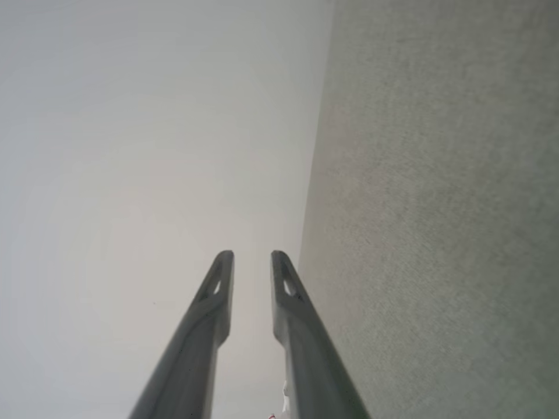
Find which of the surface at (498, 47) and the surface at (461, 106) lies farther from the camera.
surface at (461, 106)

Find which of the surface at (473, 262) and the surface at (533, 103) lies farther from the camera.
surface at (473, 262)

Find which of the surface at (459, 17) and the surface at (532, 365) lies farther from the camera.
surface at (459, 17)

Compute the norm of the vector from the surface at (459, 17) to the surface at (462, 331). [cm] Round it.
16

What distance separates the surface at (462, 331) from the camera? [cm] Round it.
16

how far away is the surface at (532, 365) from the surface at (533, 103)
[cm] Round it.
11

